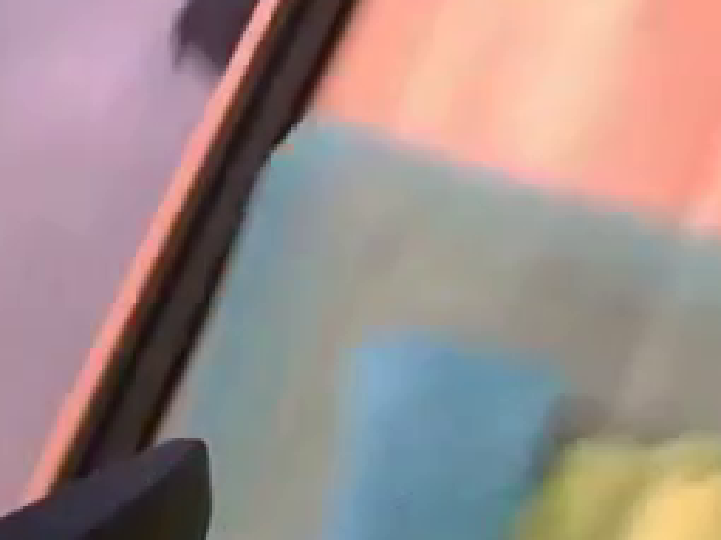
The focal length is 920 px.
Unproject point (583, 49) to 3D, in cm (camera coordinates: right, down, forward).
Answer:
(7.9, -7.8, 32.0)

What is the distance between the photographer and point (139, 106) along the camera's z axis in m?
1.292

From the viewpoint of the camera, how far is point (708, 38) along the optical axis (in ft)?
1.017

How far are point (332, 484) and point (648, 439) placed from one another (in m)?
0.106

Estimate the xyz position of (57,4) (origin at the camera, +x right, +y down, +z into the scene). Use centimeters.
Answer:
(-41.7, -36.9, 135.0)

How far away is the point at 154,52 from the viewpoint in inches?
50.91

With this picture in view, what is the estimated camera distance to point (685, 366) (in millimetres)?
289

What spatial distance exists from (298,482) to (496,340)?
0.083 metres

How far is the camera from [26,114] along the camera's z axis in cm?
132.7

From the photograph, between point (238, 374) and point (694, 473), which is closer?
point (694, 473)

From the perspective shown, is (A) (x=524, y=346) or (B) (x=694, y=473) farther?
(A) (x=524, y=346)

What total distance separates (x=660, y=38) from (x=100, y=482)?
27.7 centimetres

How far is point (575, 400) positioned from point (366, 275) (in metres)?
0.084

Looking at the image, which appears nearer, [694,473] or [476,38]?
[694,473]

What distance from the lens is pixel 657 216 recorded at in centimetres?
30.2

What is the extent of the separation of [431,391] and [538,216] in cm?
7.0

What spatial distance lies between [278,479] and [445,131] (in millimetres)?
134

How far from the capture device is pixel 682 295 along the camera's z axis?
0.964ft

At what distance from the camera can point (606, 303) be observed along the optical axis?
0.300 meters

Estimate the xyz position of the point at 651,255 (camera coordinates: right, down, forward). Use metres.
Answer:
(0.098, -0.005, 0.299)

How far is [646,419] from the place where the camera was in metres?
0.288
